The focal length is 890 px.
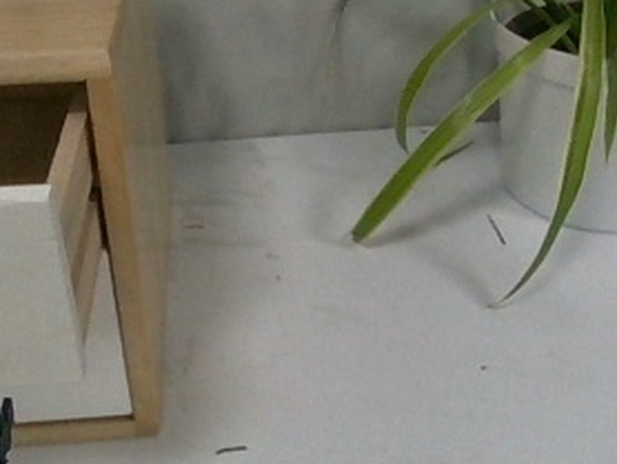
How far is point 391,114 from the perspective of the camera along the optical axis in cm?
71.2

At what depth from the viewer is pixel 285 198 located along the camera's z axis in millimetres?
639

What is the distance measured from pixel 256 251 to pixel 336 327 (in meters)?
0.092

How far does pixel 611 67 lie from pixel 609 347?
6.21 inches

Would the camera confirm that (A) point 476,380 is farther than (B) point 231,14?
No

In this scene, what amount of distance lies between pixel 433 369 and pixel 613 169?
0.181 meters

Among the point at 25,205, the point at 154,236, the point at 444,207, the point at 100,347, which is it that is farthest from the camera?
the point at 444,207

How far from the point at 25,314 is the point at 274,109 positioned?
42.2 cm

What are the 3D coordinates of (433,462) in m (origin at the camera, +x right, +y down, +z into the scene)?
(0.061, 0.113, 0.442)

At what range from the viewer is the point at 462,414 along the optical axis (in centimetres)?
46.9

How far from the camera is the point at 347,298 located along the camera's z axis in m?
0.548

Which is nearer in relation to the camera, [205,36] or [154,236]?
[154,236]

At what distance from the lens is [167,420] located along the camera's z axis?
1.514ft

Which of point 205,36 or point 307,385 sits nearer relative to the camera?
point 307,385

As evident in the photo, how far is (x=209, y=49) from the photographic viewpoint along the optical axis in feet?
2.120

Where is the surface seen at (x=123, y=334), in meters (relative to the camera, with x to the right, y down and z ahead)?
(-0.088, 0.048, 0.416)

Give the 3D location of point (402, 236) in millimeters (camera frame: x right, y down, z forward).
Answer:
(63, 3, 601)

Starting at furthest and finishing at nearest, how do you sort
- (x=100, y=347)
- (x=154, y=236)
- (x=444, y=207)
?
(x=444, y=207), (x=154, y=236), (x=100, y=347)

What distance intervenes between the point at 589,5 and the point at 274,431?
0.306 m

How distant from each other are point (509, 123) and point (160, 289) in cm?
27.4

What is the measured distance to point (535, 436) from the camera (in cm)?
45.6

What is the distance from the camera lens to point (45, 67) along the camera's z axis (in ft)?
1.100

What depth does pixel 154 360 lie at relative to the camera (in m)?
0.438
